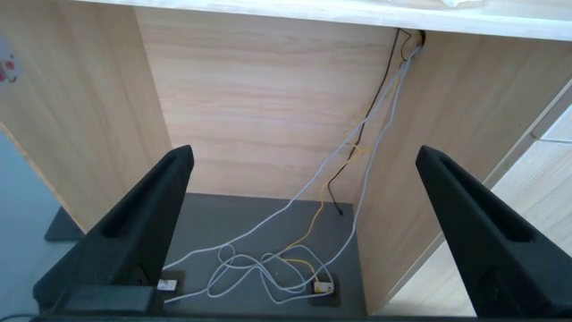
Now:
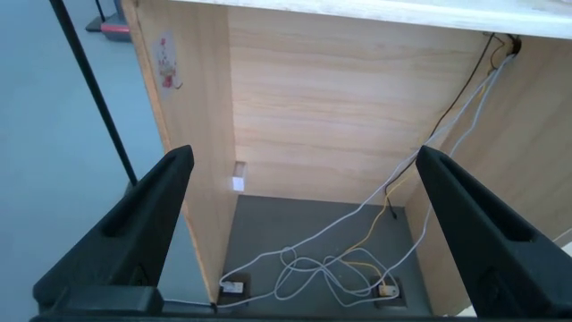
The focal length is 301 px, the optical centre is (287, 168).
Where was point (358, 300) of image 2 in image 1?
[292, 296]
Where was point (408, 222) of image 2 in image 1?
[355, 219]
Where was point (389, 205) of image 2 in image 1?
[333, 201]
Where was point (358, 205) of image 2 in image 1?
[305, 202]
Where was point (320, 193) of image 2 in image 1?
[266, 190]
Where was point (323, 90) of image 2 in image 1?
[245, 85]
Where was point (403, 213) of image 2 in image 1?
[350, 209]
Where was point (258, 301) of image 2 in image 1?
[189, 299]
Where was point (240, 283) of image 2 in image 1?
[174, 281]
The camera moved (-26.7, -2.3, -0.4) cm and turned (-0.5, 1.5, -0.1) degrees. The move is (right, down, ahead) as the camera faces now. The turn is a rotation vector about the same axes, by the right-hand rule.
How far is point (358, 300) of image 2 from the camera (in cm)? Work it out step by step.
In image 1: (292, 296)
Lens distortion: small
Without the rotation = (292, 296) rotated by (0.5, -1.5, 0.1) degrees = (284, 293)
Parallax in x = 284 - 358 = -74 px
Pixels from centre = 284 - 287 = -3 px
Depth = (focal length * move right - pixels from centre * move ahead) / parallax = (301 * (-26.7) - (-3) * (-0.4)) / (-74) = (-8036.7 - 1.2) / (-74) = -8037.9 / (-74) = 108.6 cm
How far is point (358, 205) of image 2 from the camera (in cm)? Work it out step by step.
In image 1: (305, 202)
Lens distortion: small
Without the rotation = (305, 202) rotated by (0.5, -1.5, 0.1) degrees = (297, 199)
Parallax in x = 297 - 358 = -61 px
Pixels from centre = 297 - 287 = 10 px
Depth = (focal length * move right - pixels from centre * move ahead) / parallax = (301 * (-26.7) - 10 * (-0.4)) / (-61) = (-8036.7 - (-4)) / (-61) = -8032.7 / (-61) = 131.7 cm
